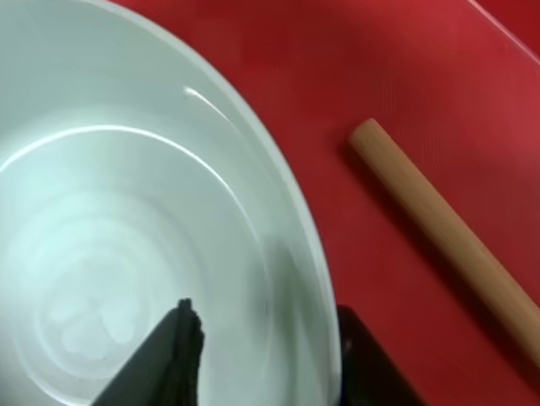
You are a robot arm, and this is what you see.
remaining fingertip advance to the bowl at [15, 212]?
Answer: 4.0 cm
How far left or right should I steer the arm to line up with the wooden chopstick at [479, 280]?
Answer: 4.5 cm right
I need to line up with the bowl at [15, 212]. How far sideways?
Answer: 6.0 cm left
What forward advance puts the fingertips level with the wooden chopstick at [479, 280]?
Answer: 1.6 cm
